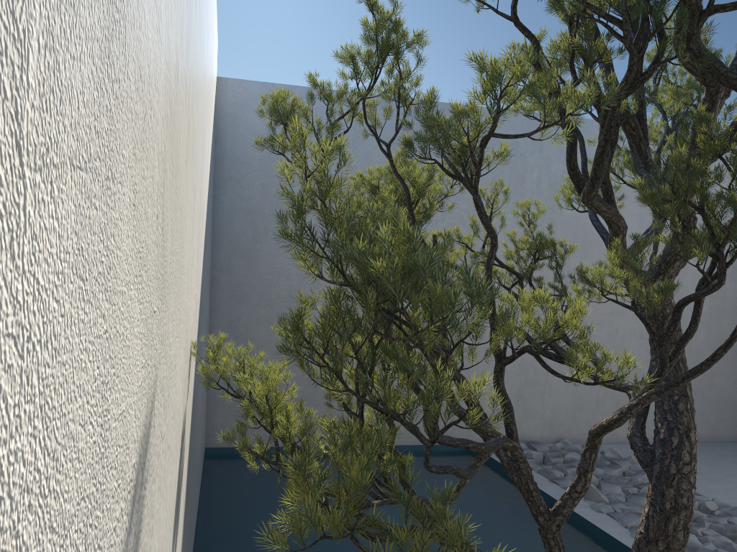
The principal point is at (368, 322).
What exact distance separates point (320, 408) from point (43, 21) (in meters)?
4.70

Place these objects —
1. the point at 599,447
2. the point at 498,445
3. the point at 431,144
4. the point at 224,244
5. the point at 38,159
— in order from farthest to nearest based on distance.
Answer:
the point at 224,244, the point at 599,447, the point at 498,445, the point at 431,144, the point at 38,159

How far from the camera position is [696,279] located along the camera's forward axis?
223 inches

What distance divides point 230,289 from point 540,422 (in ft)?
9.16

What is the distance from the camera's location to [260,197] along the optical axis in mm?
4780

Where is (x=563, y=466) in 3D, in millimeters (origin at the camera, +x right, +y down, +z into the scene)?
(1393, 1037, 4555)

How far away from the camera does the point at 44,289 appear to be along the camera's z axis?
379mm

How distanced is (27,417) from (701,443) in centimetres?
628

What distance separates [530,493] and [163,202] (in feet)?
5.19

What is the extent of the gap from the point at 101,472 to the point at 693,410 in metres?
2.23

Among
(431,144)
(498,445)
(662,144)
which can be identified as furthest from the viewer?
(662,144)

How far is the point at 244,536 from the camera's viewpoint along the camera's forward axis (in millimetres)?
3269

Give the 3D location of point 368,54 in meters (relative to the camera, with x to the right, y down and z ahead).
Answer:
(0.00, -0.82, 1.95)

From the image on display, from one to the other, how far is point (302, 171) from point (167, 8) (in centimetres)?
34

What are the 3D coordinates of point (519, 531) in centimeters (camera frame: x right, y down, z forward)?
(83, 116, 351)

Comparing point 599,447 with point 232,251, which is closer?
point 599,447

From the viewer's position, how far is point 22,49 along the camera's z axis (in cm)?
33

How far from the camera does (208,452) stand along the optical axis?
4808 mm

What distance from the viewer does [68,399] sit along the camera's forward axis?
447 mm

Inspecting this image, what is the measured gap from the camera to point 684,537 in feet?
7.21

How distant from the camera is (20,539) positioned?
349 mm

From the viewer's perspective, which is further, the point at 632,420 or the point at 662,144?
the point at 662,144

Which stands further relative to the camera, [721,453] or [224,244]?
[721,453]
